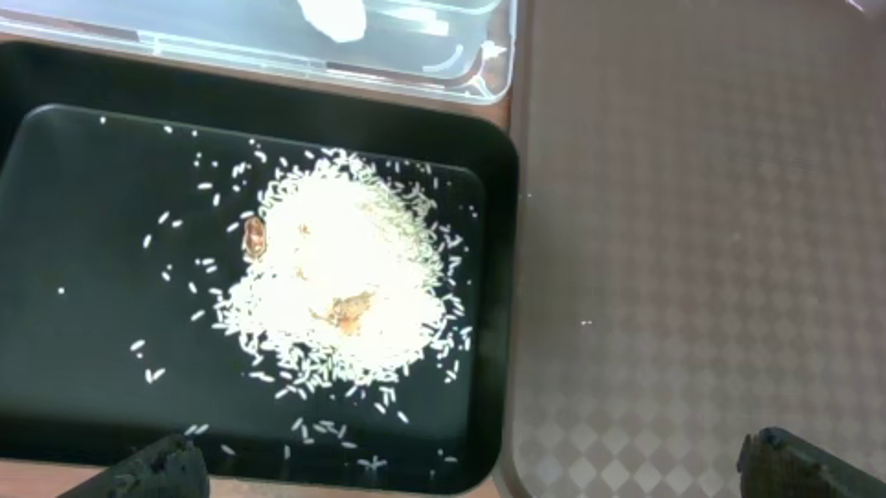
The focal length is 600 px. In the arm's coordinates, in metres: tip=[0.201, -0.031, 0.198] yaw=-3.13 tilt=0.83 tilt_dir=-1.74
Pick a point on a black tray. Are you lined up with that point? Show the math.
Black tray: at (21, 285)
Spot straight below the gripper: (380, 471)
Error right in the picture ≈ -0.176 m
Error up in the picture ≈ 0.080 m
Picture right, in the arm's axes = (cos(yaw), sin(yaw)) = (cos(-3.13), sin(-3.13)) = (-1.000, -0.012)
Picture up, in the arm's axes = (-sin(yaw), cos(yaw)) = (0.012, -1.000)
Move = error right * picture right + error up * picture up = -0.176 * (-1.000, -0.012) + 0.080 * (0.012, -1.000) = (0.177, -0.078) m
Goal = tip + move = (0.201, -0.031) + (0.177, -0.078) = (0.378, -0.109) m
Length of the move = sqrt(0.177^2 + (-0.078)^2) = 0.193 m
Lined up (within 0.02 m)? 0.193 >= 0.02, so no
